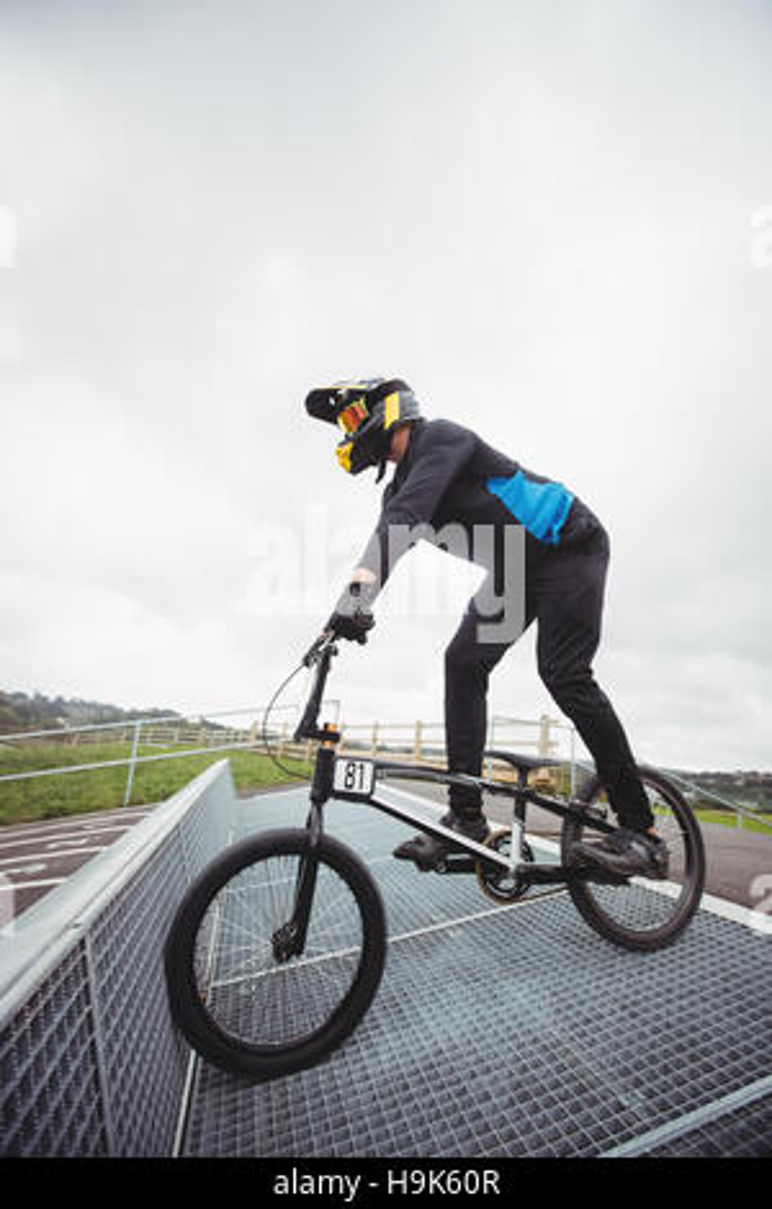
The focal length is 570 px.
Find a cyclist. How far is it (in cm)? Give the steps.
Pixel: (549, 590)
Endpoints: (379, 379), (631, 873)
Size in the image = √((631 - 379)² + (873 - 379)²) = 555 px
Real size ≈ 147.2 cm
Distance = focal length × real size / size in the image = 570 × 147.2 / 555 = 151.2 cm
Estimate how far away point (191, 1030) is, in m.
1.08
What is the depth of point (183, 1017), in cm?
107.6
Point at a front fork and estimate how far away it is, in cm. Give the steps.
Pixel: (310, 863)
Endpoints: (286, 960), (330, 742)
Size in the image = √((330 - 286)² + (960 - 742)²) = 222 px
Real size ≈ 48.3 cm
Distance = focal length × real size / size in the image = 570 × 48.3 / 222 = 124.0 cm
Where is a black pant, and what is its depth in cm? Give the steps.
Pixel: (557, 667)
Endpoints: (544, 554), (621, 824)
Size in the image = √((621 - 544)² + (824 - 554)²) = 281 px
Real size ≈ 74.5 cm
Distance = focal length × real size / size in the image = 570 × 74.5 / 281 = 151.1 cm
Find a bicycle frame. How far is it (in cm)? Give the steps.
Pixel: (438, 778)
Endpoints: (297, 739), (624, 881)
Size in the image = √((624 - 297)² + (881 - 739)²) = 357 px
Real size ≈ 88.3 cm
Distance = focal length × real size / size in the image = 570 × 88.3 / 357 = 141.0 cm
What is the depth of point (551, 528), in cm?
151.6
